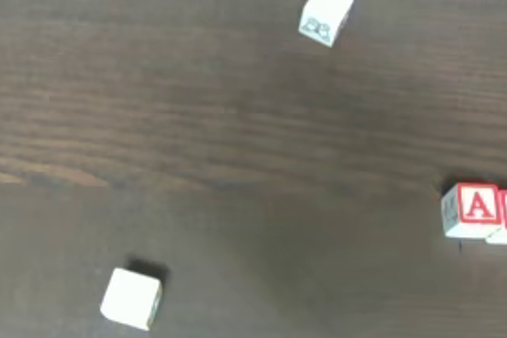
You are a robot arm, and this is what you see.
> Tell me how wide the pale block at (128, 307) is. Report lengths in cm.
Around 3.3 cm
> Please report the distance between the lens and the cube at (327, 6). Report lengths in cm.
Around 45.7 cm
